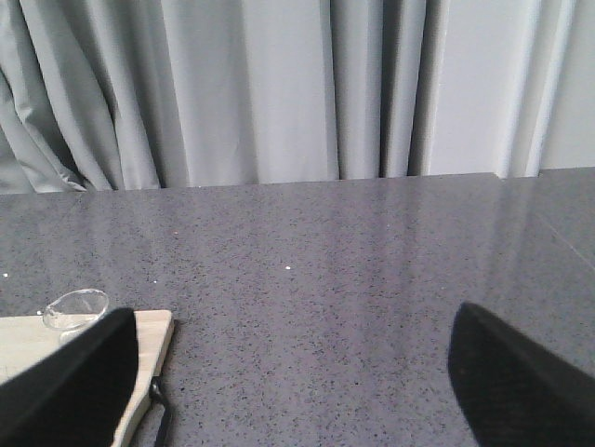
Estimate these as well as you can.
Q1. How much more distant than the surface at (x=501, y=307) is the surface at (x=240, y=161) (metres)? Roughly is fine.
A1. Roughly 0.28 m.

Q2. Taking depth into account, what's the distance between the surface at (x=501, y=307) and the surface at (x=311, y=237) (metres)? Roughly is fine.
A2. 0.24 m or so.

Q3. Quick one: the surface at (x=581, y=125) nearer the lens than the surface at (x=225, y=426)? Yes or no?
A3. No

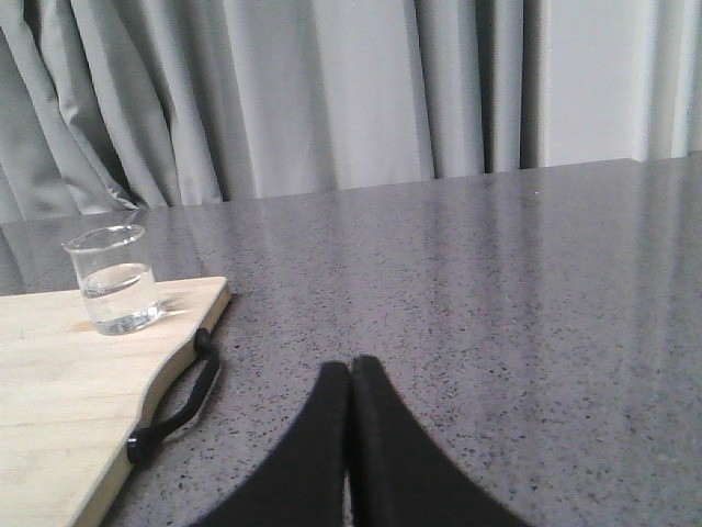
Q4. How much more distant than the surface at (x=531, y=467) is the surface at (x=111, y=59) (metres)? Roughly is fine.
A4. Roughly 0.44 m.

Q5. Taking depth into account, what's the distance between the surface at (x=679, y=264) and the surface at (x=316, y=313) (metres)? Roughly is fine.
A5. 0.27 m or so.

Q6. Quick one: the surface at (x=224, y=183) nearer the lens than the surface at (x=167, y=496)? Yes or no?
A6. No

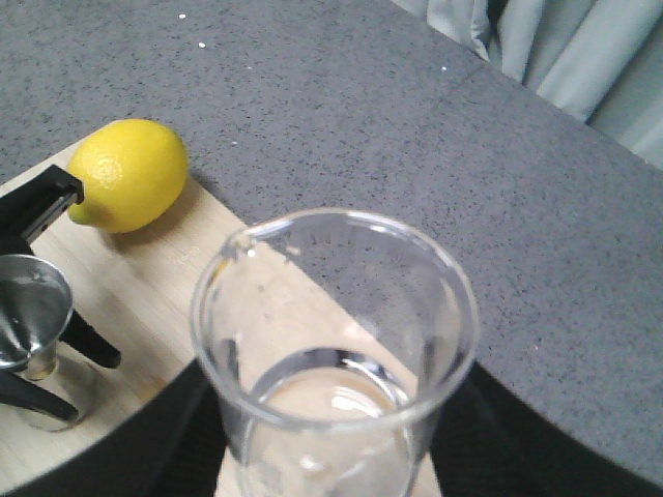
Q7. Taking depth into account, what's the distance between the surface at (x=398, y=21) and the surface at (x=566, y=94) (metres)? Roughly is fine.
A7. 0.19 m or so.

Q8. Quick one: the surface at (x=140, y=218) nearer the lens than the surface at (x=566, y=94)? Yes or no?
A8. Yes

